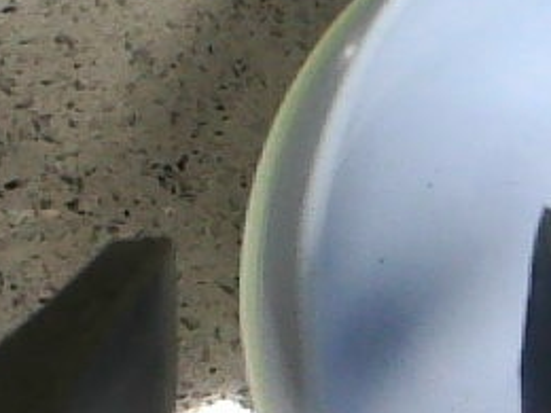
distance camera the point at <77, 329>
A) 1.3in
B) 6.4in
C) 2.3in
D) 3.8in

D

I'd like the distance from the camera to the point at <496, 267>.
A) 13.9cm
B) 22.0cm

B

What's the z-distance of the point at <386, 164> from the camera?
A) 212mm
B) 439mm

A

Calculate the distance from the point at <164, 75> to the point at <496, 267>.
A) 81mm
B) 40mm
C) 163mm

A

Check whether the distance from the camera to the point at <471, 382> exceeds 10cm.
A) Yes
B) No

A

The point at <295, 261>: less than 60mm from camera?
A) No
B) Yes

A

